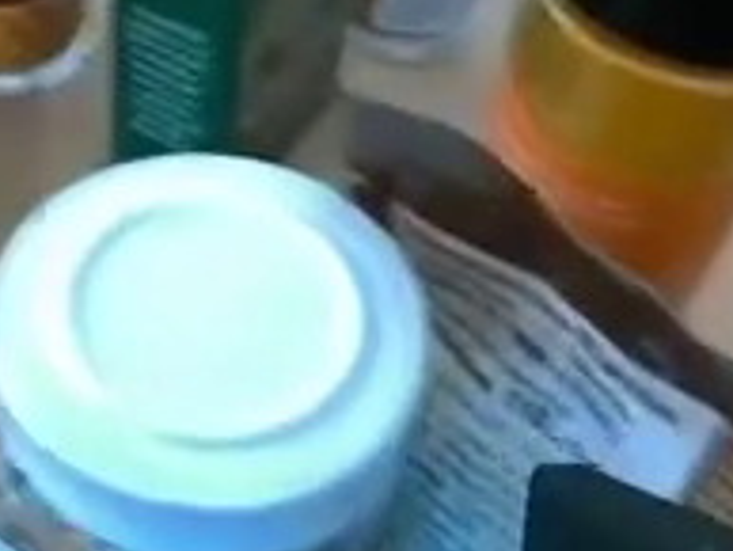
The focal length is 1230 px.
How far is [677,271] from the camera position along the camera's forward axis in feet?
0.743

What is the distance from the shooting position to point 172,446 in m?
0.115

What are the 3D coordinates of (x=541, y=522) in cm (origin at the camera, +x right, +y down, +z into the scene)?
(1.4, 2.1, 11.0)

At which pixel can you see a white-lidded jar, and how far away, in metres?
[187, 473], 0.113 metres

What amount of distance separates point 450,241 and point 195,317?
33mm

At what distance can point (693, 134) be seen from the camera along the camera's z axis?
195 mm

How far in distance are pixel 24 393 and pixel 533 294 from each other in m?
0.057

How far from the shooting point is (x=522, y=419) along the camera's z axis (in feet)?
0.494

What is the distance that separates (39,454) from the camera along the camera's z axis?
11.4 centimetres

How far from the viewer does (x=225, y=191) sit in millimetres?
135

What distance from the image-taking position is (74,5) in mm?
280

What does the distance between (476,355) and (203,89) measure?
10.8cm

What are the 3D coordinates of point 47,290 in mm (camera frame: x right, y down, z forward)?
(-33, 2, 124)

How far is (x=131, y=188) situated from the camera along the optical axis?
0.134m
